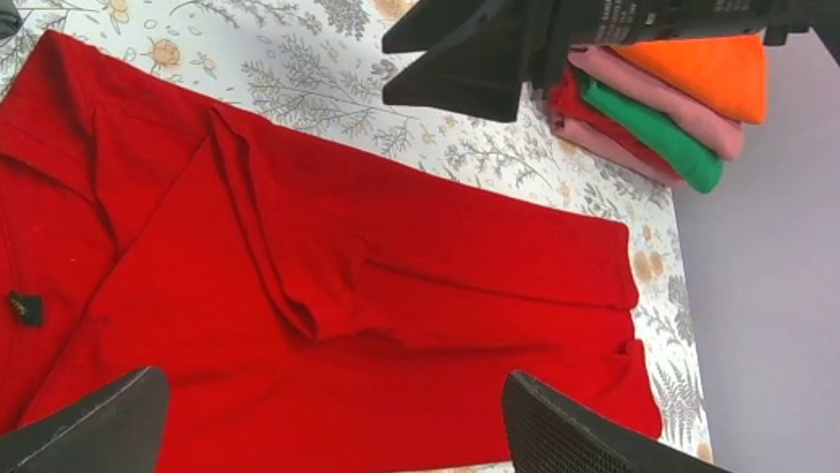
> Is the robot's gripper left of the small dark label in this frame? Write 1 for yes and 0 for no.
0
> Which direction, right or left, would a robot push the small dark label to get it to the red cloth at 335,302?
right
